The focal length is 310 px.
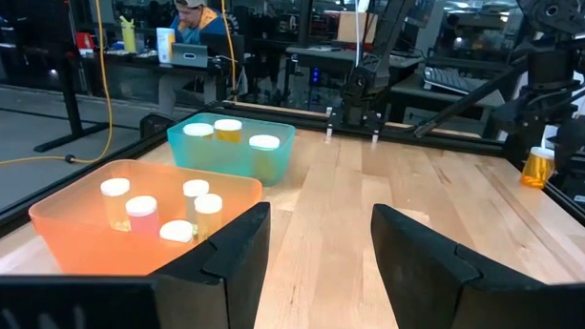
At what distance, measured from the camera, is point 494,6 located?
294.3 cm

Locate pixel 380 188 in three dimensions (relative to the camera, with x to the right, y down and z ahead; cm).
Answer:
(14.4, 3.9, 50.6)

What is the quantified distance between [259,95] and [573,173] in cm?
300.8

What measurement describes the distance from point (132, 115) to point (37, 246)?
3.658 meters

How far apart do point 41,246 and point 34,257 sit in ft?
0.051

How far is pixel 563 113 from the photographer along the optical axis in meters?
0.481

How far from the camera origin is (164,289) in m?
0.039

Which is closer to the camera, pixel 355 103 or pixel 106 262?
pixel 106 262

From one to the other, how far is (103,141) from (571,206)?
325.9 centimetres

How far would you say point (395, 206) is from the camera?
454 millimetres

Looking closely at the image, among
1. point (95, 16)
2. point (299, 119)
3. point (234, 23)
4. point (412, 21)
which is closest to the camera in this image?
point (299, 119)

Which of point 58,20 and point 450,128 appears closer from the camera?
point 450,128

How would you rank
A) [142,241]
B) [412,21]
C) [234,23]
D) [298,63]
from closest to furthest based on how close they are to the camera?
[142,241] → [412,21] → [298,63] → [234,23]

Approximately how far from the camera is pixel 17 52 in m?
2.213

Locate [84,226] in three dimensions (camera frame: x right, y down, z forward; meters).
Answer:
(-0.175, 0.052, 0.259)

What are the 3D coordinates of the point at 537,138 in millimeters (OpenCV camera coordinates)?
(463, -49, 573)

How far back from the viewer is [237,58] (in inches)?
95.33

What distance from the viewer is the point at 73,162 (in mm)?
2382

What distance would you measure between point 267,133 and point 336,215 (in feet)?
0.728

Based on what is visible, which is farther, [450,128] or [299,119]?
[450,128]

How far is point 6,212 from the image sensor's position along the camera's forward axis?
33.3cm

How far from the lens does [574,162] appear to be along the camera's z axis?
26.21 inches

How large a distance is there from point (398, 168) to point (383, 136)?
15.9cm
